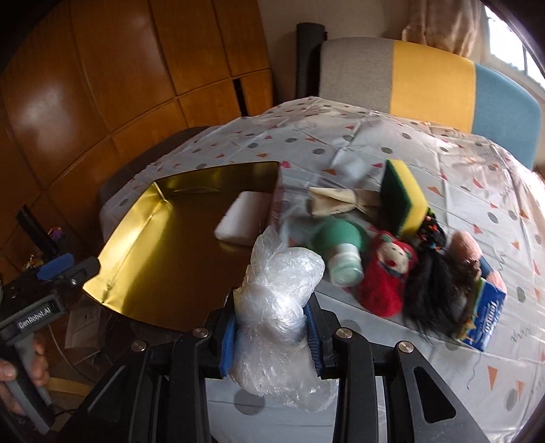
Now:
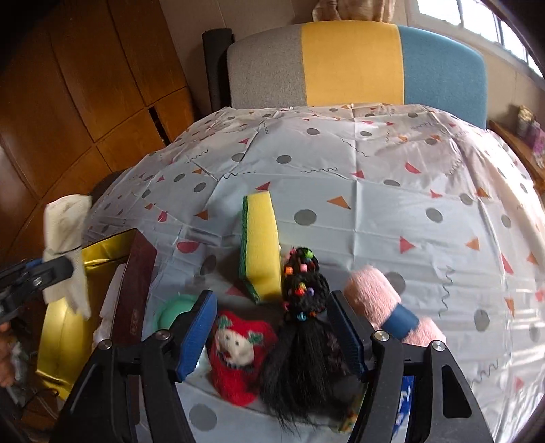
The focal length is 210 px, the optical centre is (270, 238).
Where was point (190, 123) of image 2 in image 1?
[272, 102]
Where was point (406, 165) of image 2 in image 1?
[473, 180]
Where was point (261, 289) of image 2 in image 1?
[407, 223]
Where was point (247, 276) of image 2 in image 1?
[411, 206]
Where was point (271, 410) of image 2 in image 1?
[408, 322]
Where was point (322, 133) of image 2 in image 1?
[413, 139]
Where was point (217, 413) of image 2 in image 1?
[362, 328]
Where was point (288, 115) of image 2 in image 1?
[382, 117]
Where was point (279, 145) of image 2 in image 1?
[381, 139]
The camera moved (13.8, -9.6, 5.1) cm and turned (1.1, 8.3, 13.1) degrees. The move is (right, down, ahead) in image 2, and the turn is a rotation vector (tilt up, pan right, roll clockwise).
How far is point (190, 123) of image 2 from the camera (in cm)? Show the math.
In image 1: (272, 102)
Lens distortion: too large to triangulate
Depth ≈ 118.7 cm
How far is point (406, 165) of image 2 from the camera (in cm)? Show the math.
In image 1: (473, 180)
Lens distortion: too large to triangulate
Depth ≈ 33.0 cm
